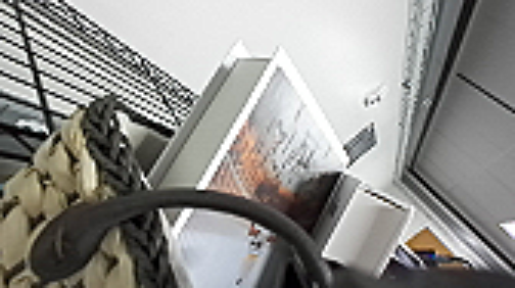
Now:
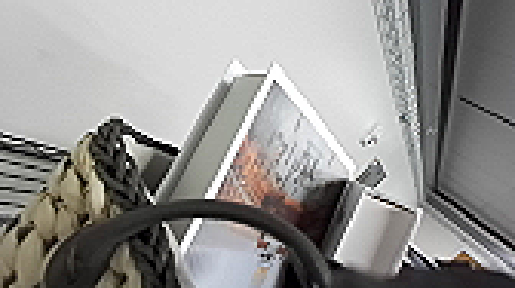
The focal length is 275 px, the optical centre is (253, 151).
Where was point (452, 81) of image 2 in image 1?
[456, 55]
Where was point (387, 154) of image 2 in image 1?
[384, 119]
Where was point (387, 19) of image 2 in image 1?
out of view
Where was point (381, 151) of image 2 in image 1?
[380, 115]
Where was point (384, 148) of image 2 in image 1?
[383, 112]
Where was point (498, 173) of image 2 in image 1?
[475, 154]
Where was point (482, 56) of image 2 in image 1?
[493, 30]
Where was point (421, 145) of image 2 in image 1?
[413, 117]
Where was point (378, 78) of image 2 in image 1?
[397, 32]
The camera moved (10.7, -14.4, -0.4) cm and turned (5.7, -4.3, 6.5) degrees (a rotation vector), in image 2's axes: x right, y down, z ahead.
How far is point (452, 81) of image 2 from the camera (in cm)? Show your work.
Match in image 1: (456, 55)
Lens distortion: small
Without the rotation = (456, 55) rotated by (-5.7, 4.3, -6.5) degrees = (471, 56)
Shift in y = 56 - 81 = -25 px
Pixels from centre = 56 - 151 = -95 px
Depth = (focal length · move down - pixels from centre · move ahead) / shift = (275 · (-14.4) - (-95) · (-0.4)) / (-25) = (-3960 - 38) / (-25) = -3998 / (-25) = 159.9 cm
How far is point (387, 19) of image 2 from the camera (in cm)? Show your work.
Match in image 1: out of view, so can't triangulate
Depth by eye ≈ 90.4 cm
